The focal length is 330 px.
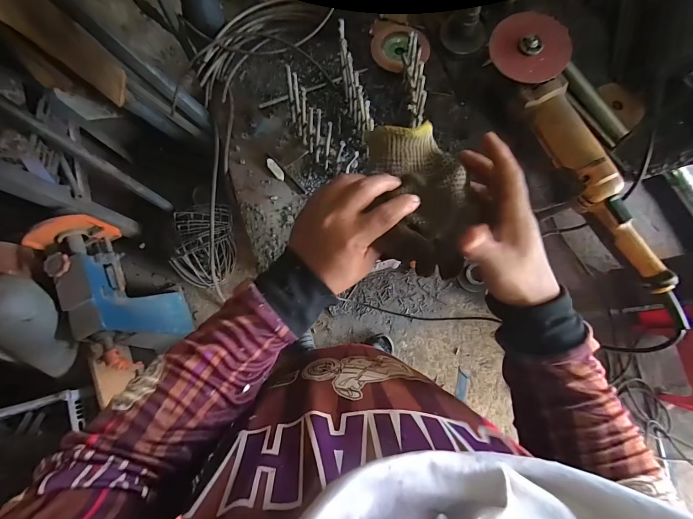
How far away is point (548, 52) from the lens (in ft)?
1.354

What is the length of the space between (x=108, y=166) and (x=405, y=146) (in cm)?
108.7

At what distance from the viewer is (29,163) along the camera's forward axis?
2.882 feet

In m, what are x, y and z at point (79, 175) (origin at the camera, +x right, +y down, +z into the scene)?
(-0.867, -0.274, 1.066)

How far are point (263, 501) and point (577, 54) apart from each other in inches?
27.79

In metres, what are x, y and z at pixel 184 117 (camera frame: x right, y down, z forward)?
(-0.589, -0.517, 1.193)

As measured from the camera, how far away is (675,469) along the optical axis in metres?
1.157

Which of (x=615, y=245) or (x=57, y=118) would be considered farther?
(x=57, y=118)

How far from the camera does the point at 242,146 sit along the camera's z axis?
480mm

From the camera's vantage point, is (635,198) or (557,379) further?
(635,198)

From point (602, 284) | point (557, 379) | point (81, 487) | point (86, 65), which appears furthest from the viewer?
point (602, 284)

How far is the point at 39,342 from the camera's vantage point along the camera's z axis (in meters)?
0.880

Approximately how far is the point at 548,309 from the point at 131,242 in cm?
143.6

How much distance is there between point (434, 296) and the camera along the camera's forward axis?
4.181 feet

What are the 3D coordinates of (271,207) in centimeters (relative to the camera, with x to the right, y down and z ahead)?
(-10.5, -7.3, 45.9)

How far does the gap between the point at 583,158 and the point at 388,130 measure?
0.268 meters

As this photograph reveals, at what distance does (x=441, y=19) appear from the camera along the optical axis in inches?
20.40

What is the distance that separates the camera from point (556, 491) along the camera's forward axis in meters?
0.196

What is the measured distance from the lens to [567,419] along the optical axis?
0.283 m

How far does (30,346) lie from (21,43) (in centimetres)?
74.3

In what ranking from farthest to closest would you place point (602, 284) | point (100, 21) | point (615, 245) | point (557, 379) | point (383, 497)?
point (602, 284) > point (100, 21) > point (615, 245) > point (557, 379) > point (383, 497)

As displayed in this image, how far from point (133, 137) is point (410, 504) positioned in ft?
6.138
